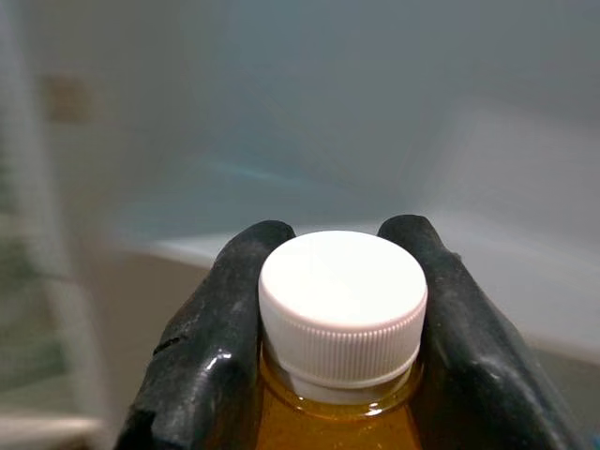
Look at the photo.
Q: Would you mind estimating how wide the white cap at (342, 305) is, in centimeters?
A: 2.6 centimeters.
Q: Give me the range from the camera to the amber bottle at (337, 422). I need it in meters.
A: 0.060 meters.
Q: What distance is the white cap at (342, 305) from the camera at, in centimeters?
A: 5.8 centimeters.
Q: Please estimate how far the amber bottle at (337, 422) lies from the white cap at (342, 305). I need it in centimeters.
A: 2.0 centimeters.
